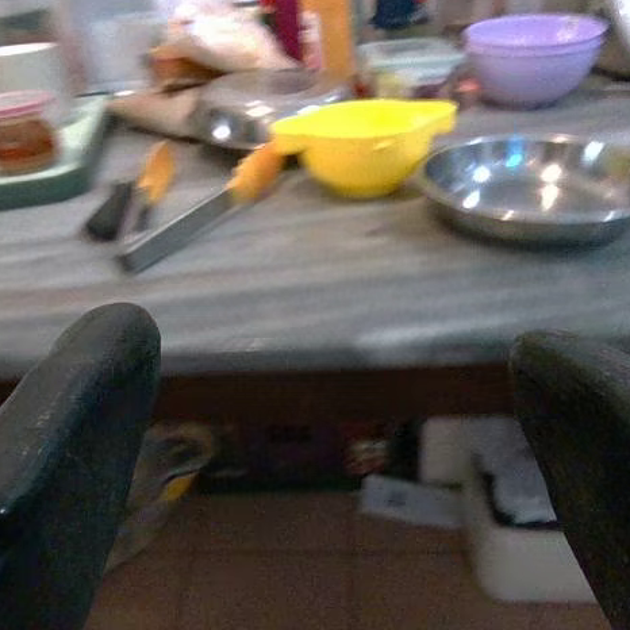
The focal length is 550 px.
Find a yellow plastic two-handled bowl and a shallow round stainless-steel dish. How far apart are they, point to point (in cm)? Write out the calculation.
Yellow plastic two-handled bowl: pixel (358, 146), depth: about 38.4 cm
Shallow round stainless-steel dish: pixel (560, 189), depth: about 38.7 cm
Difference in the image plane: about 14.7 cm
Depth difference = 38.7 - 38.4 = 0.3 cm
Straight-line distance = sqrt(difference in the image plane^2 + depth difference^2) = sqrt(14.7^2 + 0.3^2) = 14.7 cm
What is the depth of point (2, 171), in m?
0.480
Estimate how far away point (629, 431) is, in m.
0.068
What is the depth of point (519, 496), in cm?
74.9
